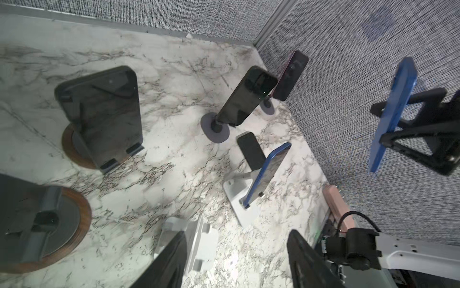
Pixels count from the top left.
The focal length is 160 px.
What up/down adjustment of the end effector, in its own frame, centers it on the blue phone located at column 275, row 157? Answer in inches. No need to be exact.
2 down

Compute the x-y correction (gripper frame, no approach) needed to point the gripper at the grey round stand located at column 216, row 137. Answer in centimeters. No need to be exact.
5 to the left, then 8 down

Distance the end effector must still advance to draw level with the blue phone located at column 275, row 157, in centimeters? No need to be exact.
17

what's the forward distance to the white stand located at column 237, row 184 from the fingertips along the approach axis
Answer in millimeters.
255

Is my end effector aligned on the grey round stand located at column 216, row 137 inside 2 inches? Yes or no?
No

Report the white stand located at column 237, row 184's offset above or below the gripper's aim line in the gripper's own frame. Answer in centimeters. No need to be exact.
17 down

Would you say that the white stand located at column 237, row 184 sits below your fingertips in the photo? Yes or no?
No

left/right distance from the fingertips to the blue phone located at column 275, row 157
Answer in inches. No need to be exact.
3 to the right

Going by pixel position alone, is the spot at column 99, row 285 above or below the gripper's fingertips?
Below

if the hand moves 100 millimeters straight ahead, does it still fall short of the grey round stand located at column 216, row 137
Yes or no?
Yes

